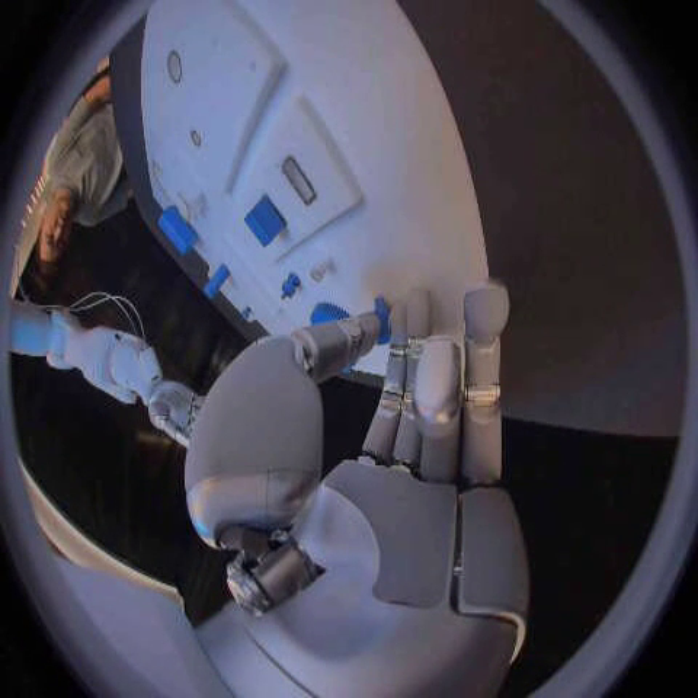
Q1. State how much farther from the camera the spot at <527, 386> is than the spot at <335, 157>. Measure in inches. Return JSON.
A1. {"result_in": 2.1}

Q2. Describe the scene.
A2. A grey robotic hand reaches over a white table, with its fingers near some small blue parts. Pale boards with slots lie further along the table, and a second robotic limb is visible on the left. A person in a light top is at the upper left, and the view is circular and distorted, with dark corners.

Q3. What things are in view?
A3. Robot hand, another robotic arm or hand, white table, boards with slots, blue parts, a person

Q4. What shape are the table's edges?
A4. Curved in this view

Q5. need distance the spot at <527, 386> to the board at <364, 162>
Measure in inches. Return JSON.
A5. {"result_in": 7.1}

Q6. In this picture, how far from the camera is the board at <364, 162>? Measure in inches. Return JSON.
A6. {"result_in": 3.0}

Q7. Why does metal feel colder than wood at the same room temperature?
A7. Metal conducts heat away from your skin faster than wood does.

